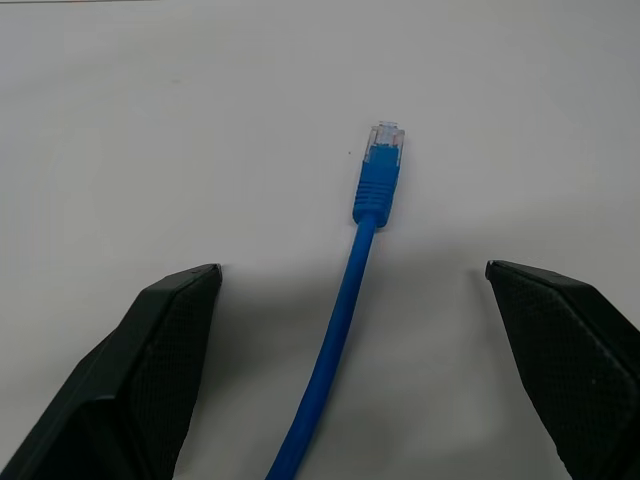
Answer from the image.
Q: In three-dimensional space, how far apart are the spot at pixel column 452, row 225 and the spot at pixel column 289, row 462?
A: 78 millimetres
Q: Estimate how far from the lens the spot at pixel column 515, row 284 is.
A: 88 millimetres
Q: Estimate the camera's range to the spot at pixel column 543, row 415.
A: 76 millimetres
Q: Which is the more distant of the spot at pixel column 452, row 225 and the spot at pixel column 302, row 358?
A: The spot at pixel column 452, row 225
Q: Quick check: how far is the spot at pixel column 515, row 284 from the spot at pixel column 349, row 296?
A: 38 millimetres
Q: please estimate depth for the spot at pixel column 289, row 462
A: 81 millimetres
